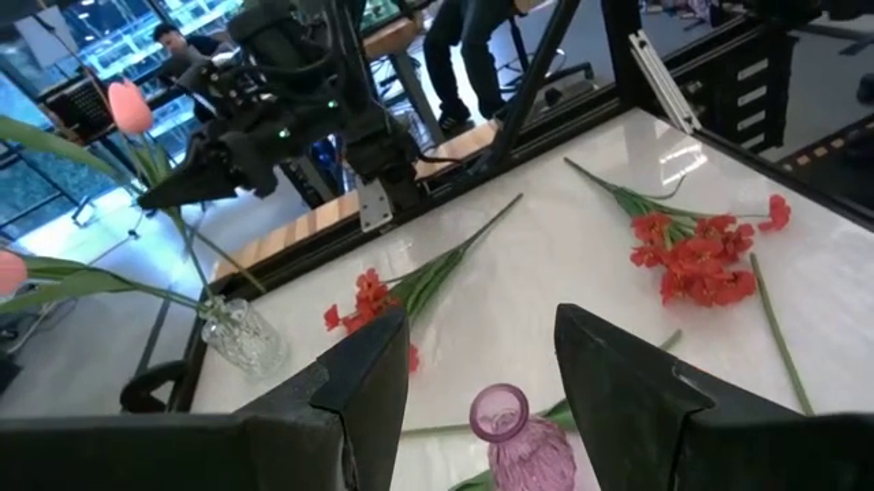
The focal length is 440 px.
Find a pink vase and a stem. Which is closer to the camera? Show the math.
Pink vase: pixel (533, 464), depth ~ 28.2 cm
Stem: pixel (754, 259), depth ~ 38.7 cm
Comparison: 28.2 < 38.7
Closer to the camera: pink vase
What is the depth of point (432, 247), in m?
0.60
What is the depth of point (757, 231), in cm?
41.4
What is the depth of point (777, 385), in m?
0.32
